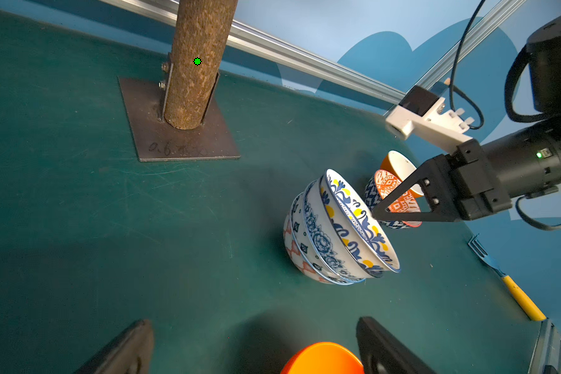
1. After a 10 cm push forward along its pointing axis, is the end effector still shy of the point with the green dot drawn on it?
Yes.
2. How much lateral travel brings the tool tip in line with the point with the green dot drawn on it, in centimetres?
Left: 6.2 cm.
